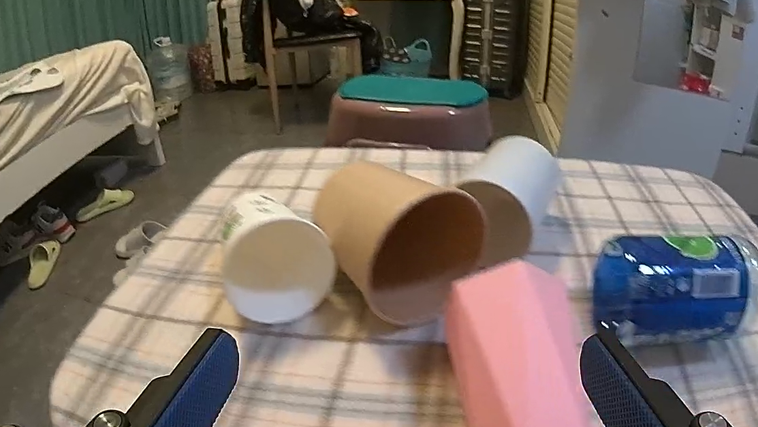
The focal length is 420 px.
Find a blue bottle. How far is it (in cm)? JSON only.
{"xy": [663, 290], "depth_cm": 19.6}
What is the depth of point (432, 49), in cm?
241.7
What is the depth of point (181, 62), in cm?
245.1
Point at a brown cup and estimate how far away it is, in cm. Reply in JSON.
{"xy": [406, 269], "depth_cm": 29.6}
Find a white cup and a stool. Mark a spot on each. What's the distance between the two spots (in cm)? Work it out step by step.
White cup: pixel (278, 257), depth ≈ 24.5 cm
Stool: pixel (429, 112), depth ≈ 76.3 cm
Offset in the image plane ≈ 24.7 cm
Depth offset = 76.3 − 24.5 = 51.8 cm
Straight-line distance = √(offset in the image plane² + depth offset²) = √(24.7² + 51.8²) = 57.4 cm
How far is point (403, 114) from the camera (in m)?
0.768
